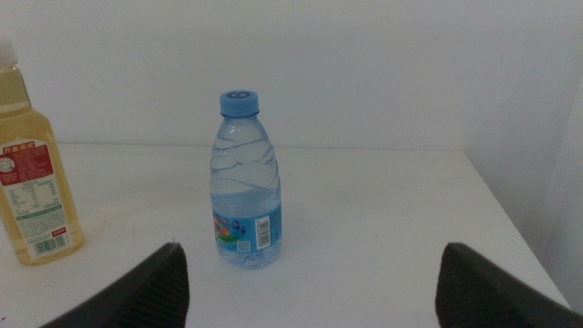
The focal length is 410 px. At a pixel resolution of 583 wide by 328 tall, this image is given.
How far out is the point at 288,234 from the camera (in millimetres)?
444

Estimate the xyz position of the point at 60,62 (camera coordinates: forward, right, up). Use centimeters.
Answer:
(61.7, -33.5, 15.5)

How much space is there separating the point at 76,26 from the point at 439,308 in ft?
2.066

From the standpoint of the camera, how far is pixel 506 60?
1.856 feet

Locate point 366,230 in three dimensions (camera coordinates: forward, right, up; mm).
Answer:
(448, 88, -71)

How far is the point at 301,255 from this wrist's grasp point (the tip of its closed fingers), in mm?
299

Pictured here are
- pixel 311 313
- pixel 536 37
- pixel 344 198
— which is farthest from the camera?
pixel 536 37

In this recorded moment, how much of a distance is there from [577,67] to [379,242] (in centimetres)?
39.4

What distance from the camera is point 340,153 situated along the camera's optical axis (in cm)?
63.2

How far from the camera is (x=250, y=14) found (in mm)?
563

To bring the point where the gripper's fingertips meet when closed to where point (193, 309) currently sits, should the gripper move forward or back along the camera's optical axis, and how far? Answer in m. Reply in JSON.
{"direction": "forward", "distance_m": 0.230}

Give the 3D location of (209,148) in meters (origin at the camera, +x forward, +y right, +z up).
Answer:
(0.653, -0.120, 0.027)

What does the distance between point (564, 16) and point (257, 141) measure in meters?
0.461

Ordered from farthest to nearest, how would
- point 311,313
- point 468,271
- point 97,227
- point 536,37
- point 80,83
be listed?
point 80,83 → point 536,37 → point 97,227 → point 311,313 → point 468,271

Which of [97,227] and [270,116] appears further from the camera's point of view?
[270,116]

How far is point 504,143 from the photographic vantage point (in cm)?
62.2

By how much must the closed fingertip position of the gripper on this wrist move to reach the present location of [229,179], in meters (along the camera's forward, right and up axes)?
(0.235, -0.056, 0.021)

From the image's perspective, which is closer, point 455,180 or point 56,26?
point 455,180

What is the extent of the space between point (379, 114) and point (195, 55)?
0.283 m

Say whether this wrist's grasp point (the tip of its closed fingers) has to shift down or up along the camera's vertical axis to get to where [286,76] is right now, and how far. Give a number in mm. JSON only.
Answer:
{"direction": "up", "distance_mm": 163}

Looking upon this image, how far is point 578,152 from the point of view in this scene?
57.8 cm

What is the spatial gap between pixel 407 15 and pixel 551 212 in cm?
39.1

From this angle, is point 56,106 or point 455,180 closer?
point 455,180

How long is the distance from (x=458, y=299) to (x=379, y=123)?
0.535m

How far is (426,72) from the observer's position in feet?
1.905

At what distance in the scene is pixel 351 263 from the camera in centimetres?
39.9

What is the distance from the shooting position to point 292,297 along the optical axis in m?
0.361
